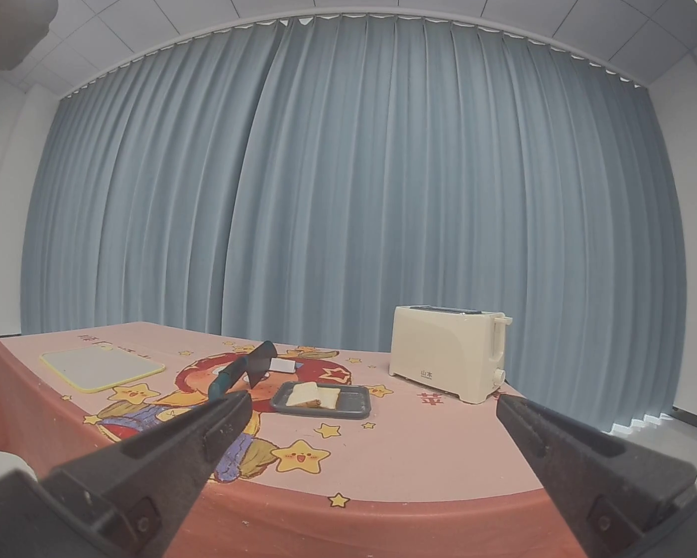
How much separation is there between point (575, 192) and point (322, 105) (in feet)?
5.298

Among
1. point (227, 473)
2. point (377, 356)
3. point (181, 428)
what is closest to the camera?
point (181, 428)

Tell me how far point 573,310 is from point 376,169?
1390 millimetres

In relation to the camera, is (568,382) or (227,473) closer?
(227,473)

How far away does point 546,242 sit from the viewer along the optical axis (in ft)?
3.896

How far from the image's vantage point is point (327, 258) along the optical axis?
131.7cm

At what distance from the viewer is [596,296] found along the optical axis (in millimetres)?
1132

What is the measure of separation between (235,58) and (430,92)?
1410 mm

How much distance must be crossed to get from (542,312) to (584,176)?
0.932 metres

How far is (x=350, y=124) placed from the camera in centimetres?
133.0

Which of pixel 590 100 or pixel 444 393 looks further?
pixel 590 100

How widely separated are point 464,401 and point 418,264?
895mm

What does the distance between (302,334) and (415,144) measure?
117.7 cm

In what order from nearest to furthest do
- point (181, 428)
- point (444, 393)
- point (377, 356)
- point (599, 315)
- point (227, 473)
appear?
1. point (181, 428)
2. point (227, 473)
3. point (444, 393)
4. point (377, 356)
5. point (599, 315)

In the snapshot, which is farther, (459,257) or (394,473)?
(459,257)

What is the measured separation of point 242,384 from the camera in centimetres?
46.7

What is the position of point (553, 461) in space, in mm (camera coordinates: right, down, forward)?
(63, 59, 56)

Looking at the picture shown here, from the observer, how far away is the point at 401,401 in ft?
1.411

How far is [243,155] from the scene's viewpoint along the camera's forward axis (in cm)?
138.6

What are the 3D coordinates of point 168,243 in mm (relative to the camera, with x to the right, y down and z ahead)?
(-1111, -205, 1420)

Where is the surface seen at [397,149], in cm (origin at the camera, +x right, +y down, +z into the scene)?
(25.4, -70.6, 129.2)

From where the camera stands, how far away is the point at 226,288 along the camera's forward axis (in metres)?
1.318

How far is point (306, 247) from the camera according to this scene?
4.307 ft
